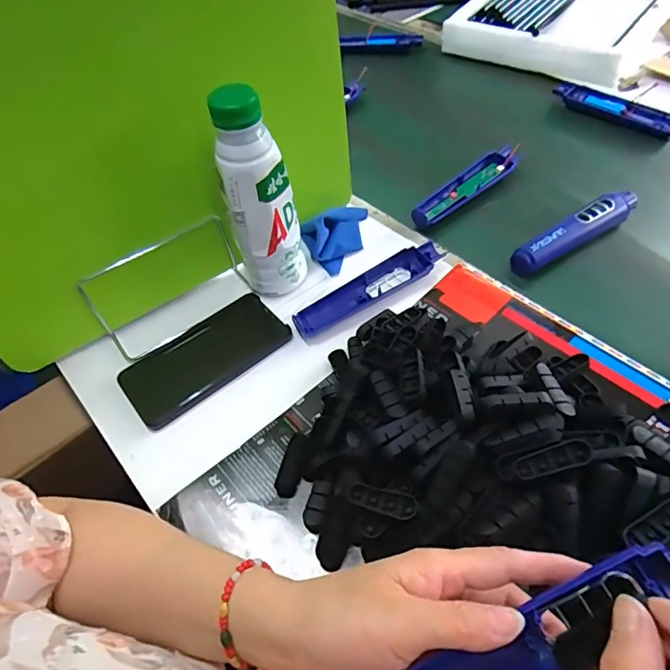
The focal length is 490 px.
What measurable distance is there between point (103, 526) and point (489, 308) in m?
0.373

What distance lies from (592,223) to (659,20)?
540mm

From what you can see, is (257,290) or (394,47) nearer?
(257,290)

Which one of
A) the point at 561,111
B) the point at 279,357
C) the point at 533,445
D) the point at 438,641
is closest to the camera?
the point at 438,641

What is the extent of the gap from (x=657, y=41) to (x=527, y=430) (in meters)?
0.816

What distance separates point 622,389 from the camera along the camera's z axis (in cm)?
40.5

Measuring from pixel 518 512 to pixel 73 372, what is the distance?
0.416 metres

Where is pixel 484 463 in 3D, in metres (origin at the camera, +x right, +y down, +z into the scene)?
(0.101, 0.087, 0.329)

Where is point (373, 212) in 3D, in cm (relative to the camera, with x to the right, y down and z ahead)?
(4.8, -15.1, 59.9)

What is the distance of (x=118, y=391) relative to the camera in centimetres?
45.5

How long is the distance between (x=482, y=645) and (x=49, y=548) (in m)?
0.252

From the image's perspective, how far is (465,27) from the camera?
81.7cm

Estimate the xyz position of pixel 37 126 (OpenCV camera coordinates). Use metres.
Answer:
(-0.231, -0.162, 0.379)

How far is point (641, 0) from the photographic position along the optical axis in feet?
2.846

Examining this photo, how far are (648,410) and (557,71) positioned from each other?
584mm

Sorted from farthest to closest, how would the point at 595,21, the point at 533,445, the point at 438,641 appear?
the point at 595,21 > the point at 533,445 > the point at 438,641

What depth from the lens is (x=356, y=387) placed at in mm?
391

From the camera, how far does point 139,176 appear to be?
0.469 m

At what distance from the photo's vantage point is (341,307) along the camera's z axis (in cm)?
49.4

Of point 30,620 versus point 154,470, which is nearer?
point 30,620

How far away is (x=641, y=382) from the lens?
407 millimetres

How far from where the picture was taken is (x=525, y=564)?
0.245 meters

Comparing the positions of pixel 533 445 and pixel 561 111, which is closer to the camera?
pixel 533 445
